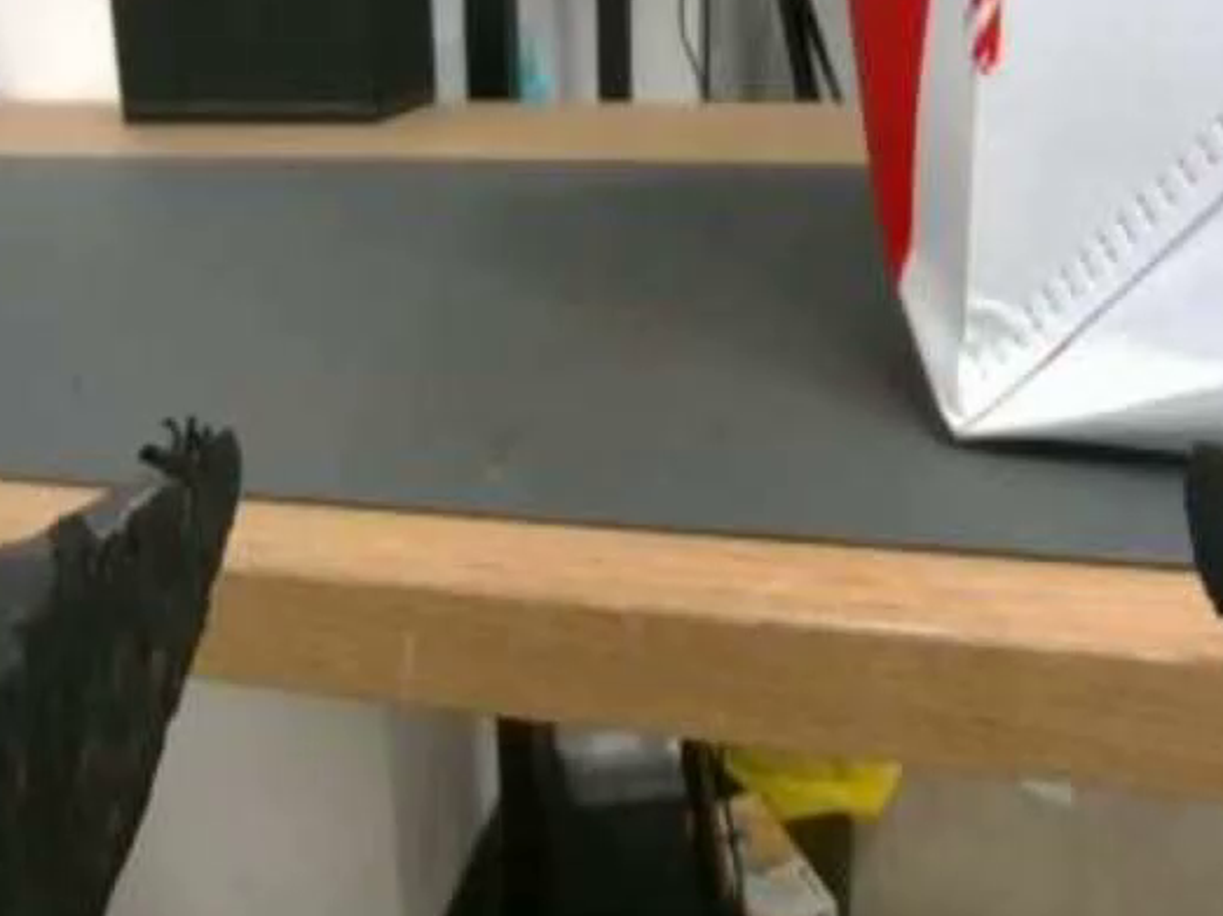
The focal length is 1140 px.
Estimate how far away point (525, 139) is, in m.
0.684
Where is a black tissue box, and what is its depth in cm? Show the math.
Location: (265, 26)
Edge pixels: (116, 29), (432, 25)
Apparent size = √((432 - 116)² + (29 - 25)²) = 316 px
True size ≈ 22.3 cm
Depth = focal length × true size / apparent size = 1140 × 22.3 / 316 = 80.4 cm
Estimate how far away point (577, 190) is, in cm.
53.5
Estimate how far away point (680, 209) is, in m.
0.500
